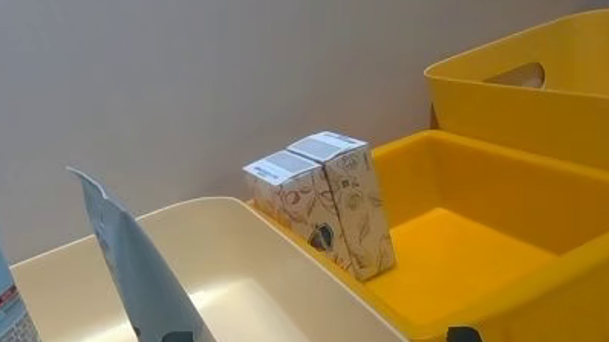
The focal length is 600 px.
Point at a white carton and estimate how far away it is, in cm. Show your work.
Pixel: (343, 158)
Edge pixels: (321, 134), (390, 266)
Apparent span = sqrt((390 - 321)^2 + (266 - 134)^2) = 149 px
Actual span: about 10.9 cm
Distance from the camera = focal length * actual span / apparent span = 600 * 10.9 / 149 = 43.9 cm
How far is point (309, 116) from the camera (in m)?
0.492
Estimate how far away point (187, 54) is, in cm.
44.3
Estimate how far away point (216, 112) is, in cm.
46.4
